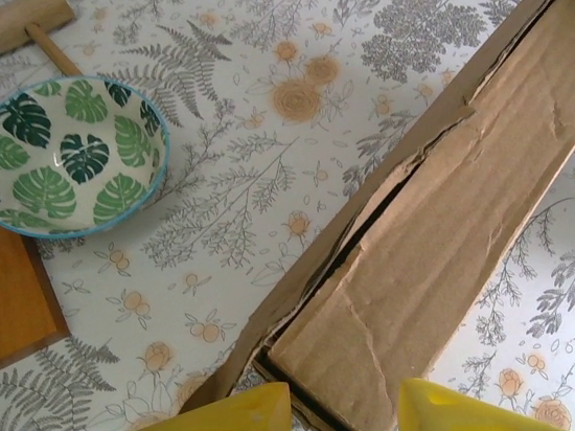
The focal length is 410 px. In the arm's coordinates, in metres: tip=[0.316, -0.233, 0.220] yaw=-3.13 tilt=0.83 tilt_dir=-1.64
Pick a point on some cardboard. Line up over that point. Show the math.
Cardboard: pixel (359, 319)
Spot straight below the gripper: (335, 404)
Offset right in the picture ≈ 0.007 m
Offset up in the picture ≈ 0.026 m
Picture right, in the arm's axes = (cos(yaw), sin(yaw)) = (cos(-3.13), sin(-3.13)) = (-1.000, -0.012)
Picture up, in the arm's axes = (-sin(yaw), cos(yaw)) = (0.012, -1.000)
Move = offset right × picture right + offset up × picture up = 0.007 × (-1.000, -0.012) + 0.026 × (0.012, -1.000) = (-0.007, -0.026) m
Goal = tip + move = (0.316, -0.233) + (-0.007, -0.026) = (0.309, -0.259) m
Length of the move = √((-0.007)² + (-0.026)²) = 0.027 m
Lined up before the move (within 0.02 m)? 0.027 ≥ 0.02, so no
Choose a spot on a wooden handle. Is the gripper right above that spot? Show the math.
Wooden handle: pixel (64, 63)
Spot straight below the gripper: (335, 404)
Offset right in the picture ≈ -0.214 m
Offset up in the picture ≈ 0.266 m
Picture right, in the arm's axes = (cos(yaw), sin(yaw)) = (cos(-3.13), sin(-3.13)) = (-1.000, -0.012)
Picture up, in the arm's axes = (-sin(yaw), cos(yaw)) = (0.012, -1.000)
Move = offset right × picture right + offset up × picture up = -0.214 × (-1.000, -0.012) + 0.266 × (0.012, -1.000) = (0.217, -0.263) m
Goal = tip + move = (0.316, -0.233) + (0.217, -0.263) = (0.533, -0.496) m
Length of the move = √(0.217² + (-0.263)²) = 0.341 m
Lined up (within 0.02 m)? 0.341 ≥ 0.02, so no
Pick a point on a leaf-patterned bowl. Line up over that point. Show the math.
Leaf-patterned bowl: pixel (85, 141)
Spot straight below the gripper: (335, 404)
Offset right in the picture ≈ -0.183 m
Offset up in the picture ≈ 0.192 m
Picture right, in the arm's axes = (cos(yaw), sin(yaw)) = (cos(-3.13), sin(-3.13)) = (-1.000, -0.012)
Picture up, in the arm's axes = (-sin(yaw), cos(yaw)) = (0.012, -1.000)
Move = offset right × picture right + offset up × picture up = -0.183 × (-1.000, -0.012) + 0.192 × (0.012, -1.000) = (0.185, -0.190) m
Goal = tip + move = (0.316, -0.233) + (0.185, -0.190) = (0.501, -0.423) m
Length of the move = √(0.185² + (-0.190)²) = 0.265 m
Lined up before the move (within 0.02 m)? 0.265 ≥ 0.02, so no
